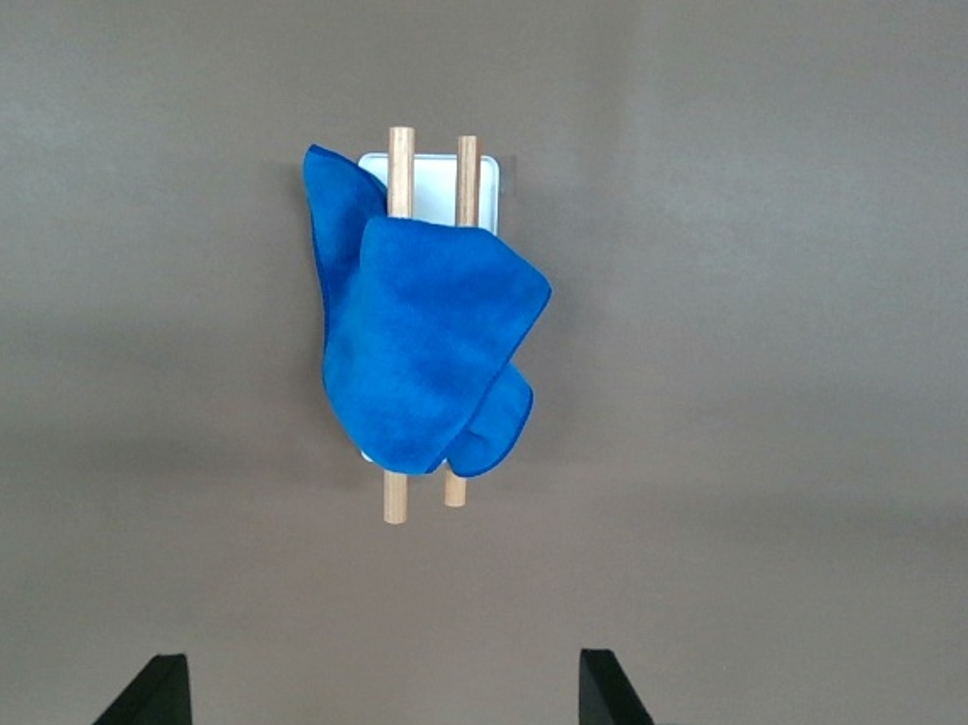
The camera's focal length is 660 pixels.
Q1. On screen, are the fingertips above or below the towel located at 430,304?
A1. below

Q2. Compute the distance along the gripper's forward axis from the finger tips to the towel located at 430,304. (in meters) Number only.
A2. 0.229

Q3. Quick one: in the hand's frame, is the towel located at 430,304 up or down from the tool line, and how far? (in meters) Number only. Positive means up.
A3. 0.107

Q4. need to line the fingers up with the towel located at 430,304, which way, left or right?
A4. right

